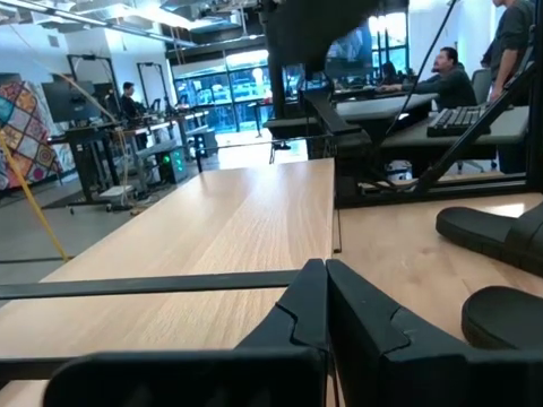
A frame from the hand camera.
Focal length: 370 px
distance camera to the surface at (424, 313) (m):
0.384
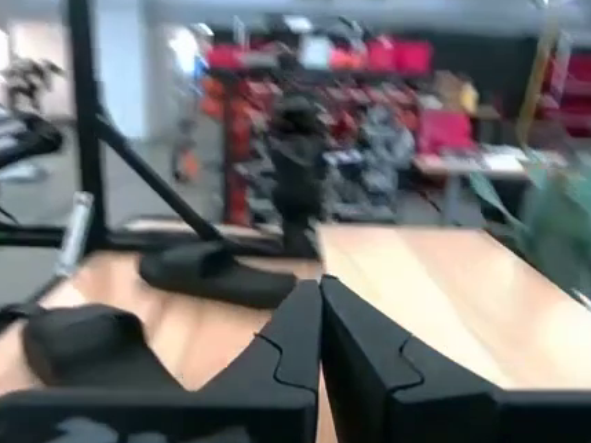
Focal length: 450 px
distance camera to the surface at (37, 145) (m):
0.949
